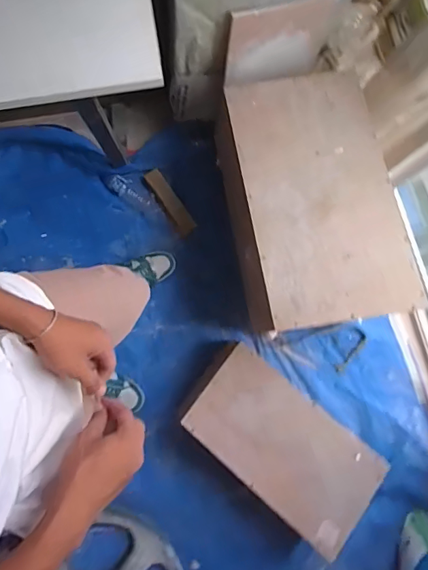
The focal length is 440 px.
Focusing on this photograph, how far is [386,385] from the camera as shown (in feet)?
4.93

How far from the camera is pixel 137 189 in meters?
1.49

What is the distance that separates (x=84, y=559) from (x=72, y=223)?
0.99m

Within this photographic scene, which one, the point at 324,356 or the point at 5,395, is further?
the point at 324,356

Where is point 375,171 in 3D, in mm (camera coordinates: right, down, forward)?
(416, -310, 1146)

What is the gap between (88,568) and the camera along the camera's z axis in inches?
53.30

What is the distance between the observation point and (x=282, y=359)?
1.49m

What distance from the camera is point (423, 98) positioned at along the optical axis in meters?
1.19

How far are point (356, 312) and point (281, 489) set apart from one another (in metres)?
0.51

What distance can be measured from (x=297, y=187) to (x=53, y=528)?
3.078 feet

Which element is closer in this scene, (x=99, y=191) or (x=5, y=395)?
(x=5, y=395)

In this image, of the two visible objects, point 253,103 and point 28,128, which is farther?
point 28,128

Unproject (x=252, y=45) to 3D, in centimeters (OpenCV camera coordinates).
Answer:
(10.6, -66.5, 110.5)

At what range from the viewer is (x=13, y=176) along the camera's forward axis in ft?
4.65

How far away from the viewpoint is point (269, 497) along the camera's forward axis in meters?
1.28

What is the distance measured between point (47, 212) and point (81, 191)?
0.459 feet

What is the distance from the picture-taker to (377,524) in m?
1.43

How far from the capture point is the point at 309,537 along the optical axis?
4.139 ft

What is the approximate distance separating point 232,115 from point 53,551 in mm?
1028

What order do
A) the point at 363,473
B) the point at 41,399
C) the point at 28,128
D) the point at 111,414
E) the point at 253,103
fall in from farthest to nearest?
the point at 28,128 → the point at 363,473 → the point at 253,103 → the point at 111,414 → the point at 41,399

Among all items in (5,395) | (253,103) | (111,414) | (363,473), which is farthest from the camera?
(363,473)

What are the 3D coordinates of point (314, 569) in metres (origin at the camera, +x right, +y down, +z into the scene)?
(0.262, 0.747, 1.408)

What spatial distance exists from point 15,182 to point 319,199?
1012 millimetres
